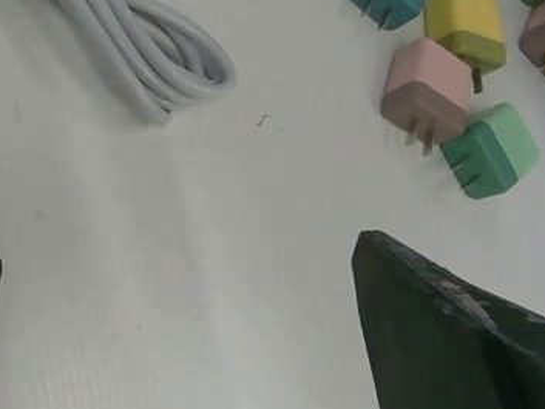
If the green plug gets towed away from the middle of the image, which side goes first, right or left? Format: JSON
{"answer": "right"}
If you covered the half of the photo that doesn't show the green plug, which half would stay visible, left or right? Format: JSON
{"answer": "right"}
